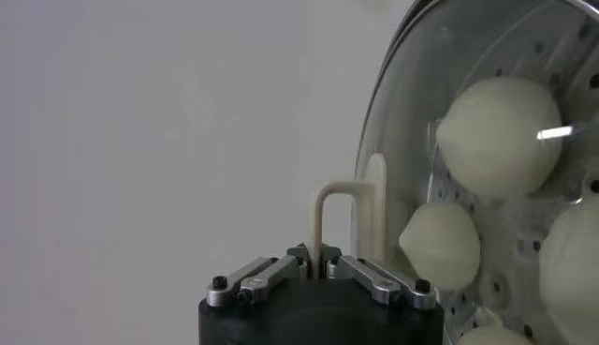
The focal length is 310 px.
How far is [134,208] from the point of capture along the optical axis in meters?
0.480

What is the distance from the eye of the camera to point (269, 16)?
1.635 ft

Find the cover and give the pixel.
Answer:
(421, 55)

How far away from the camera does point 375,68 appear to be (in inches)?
19.92

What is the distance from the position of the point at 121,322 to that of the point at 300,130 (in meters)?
0.412

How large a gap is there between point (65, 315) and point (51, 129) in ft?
0.941

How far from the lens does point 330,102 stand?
499mm

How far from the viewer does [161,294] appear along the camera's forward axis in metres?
0.484

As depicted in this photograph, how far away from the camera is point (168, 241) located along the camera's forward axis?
484 mm

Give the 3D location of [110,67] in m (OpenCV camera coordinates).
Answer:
(-0.299, -0.166, 0.479)

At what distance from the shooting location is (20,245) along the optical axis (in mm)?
465

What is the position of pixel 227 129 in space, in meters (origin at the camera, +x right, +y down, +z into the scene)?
(-0.116, -0.069, 0.488)

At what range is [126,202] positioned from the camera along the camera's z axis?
47.9cm

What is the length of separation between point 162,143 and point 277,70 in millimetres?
216

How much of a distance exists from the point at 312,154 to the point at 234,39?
0.222m
